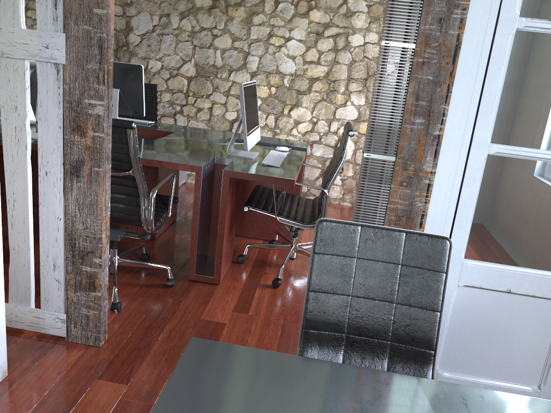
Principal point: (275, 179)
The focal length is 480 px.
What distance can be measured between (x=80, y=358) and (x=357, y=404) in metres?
1.52

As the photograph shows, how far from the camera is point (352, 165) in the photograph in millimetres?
4777

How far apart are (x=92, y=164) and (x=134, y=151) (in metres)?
0.35

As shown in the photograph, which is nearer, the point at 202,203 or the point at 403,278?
the point at 403,278

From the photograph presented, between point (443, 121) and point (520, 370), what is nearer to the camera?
point (443, 121)

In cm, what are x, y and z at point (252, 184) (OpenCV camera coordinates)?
(-17, 3, 362)

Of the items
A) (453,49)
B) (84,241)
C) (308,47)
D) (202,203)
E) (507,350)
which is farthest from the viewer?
(308,47)

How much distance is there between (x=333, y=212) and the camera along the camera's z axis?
461cm

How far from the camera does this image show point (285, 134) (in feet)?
15.7

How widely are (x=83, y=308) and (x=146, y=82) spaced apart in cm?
312

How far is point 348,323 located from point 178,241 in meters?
2.21

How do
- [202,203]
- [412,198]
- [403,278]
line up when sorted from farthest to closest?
[202,203]
[412,198]
[403,278]

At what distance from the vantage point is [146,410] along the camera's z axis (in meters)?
1.88

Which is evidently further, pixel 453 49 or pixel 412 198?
pixel 412 198

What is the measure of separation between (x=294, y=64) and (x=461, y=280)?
3207mm

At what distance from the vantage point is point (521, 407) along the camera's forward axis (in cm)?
114

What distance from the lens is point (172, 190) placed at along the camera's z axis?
2784mm

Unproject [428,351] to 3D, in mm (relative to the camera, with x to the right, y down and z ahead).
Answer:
(477, 535, 1484)

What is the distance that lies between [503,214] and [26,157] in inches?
76.8

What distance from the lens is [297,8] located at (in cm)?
448

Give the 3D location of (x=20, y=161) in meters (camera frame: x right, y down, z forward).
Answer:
(-1.10, -0.08, 2.06)

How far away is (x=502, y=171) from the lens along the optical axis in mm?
1725

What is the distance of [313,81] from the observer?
4626 millimetres
